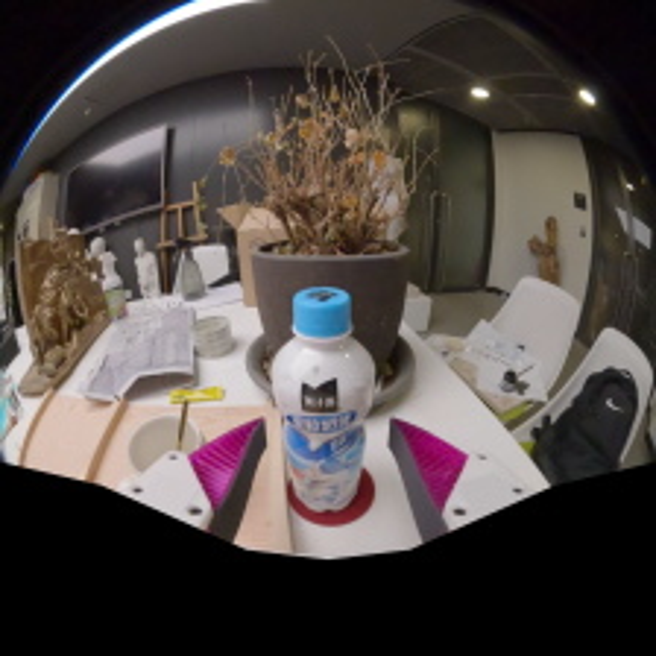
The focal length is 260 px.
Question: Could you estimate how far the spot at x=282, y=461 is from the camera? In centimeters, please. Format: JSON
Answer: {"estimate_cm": 24.5}

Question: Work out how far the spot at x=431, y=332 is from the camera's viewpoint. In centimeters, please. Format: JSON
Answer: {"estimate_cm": 225.1}

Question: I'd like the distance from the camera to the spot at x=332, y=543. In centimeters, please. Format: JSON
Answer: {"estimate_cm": 16.9}

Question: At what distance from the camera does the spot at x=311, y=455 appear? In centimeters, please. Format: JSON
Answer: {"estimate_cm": 15.1}

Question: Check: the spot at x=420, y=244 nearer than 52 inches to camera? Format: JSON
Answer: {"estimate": false}

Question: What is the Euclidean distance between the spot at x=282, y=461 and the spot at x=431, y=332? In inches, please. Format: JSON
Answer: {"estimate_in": 88.3}

